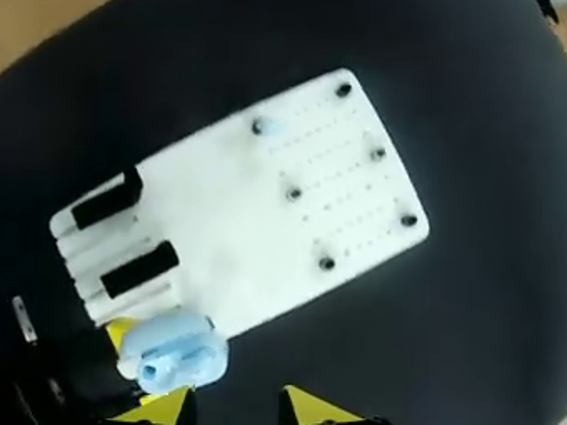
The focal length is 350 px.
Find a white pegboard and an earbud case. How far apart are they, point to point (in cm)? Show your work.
White pegboard: pixel (275, 209), depth ≈ 27.7 cm
Earbud case: pixel (175, 350), depth ≈ 17.3 cm
Offset across the image ≈ 10.5 cm
Depth offset = 27.7 - 17.3 = 10.4 cm
Distance = √(offset across the image² + depth offset²) = √(10.5² + 10.4²) = 14.8 cm
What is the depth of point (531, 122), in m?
0.278
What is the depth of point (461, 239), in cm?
28.6
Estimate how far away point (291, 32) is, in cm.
27.0
